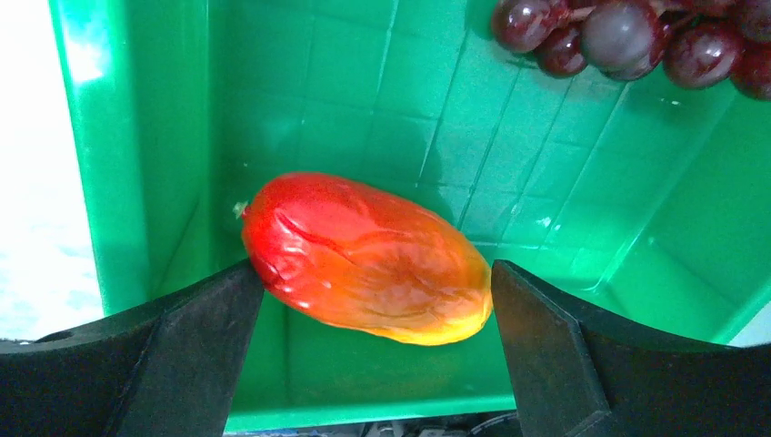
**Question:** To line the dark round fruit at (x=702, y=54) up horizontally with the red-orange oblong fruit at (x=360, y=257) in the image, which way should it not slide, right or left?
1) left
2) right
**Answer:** 2

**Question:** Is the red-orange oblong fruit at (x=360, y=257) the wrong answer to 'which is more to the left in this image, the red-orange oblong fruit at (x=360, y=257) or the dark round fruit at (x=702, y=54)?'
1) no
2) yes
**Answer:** 1

